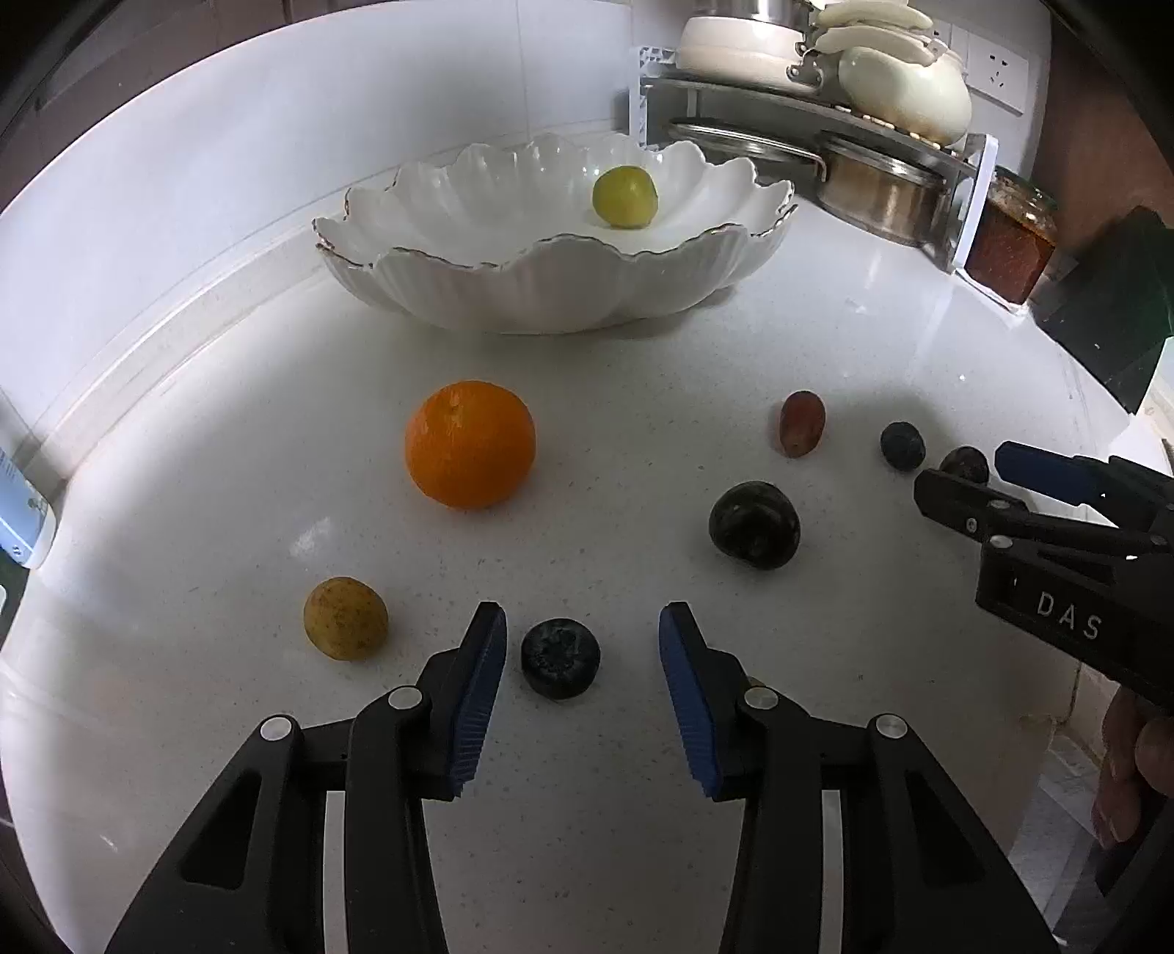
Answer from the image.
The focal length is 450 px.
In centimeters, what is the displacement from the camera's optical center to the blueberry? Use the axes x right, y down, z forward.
(-0.6, 4.2, 11.3)
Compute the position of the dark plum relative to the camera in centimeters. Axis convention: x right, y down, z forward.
(5.1, 0.8, 12.6)
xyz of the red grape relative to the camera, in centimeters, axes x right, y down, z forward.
(8.6, -3.0, 16.0)
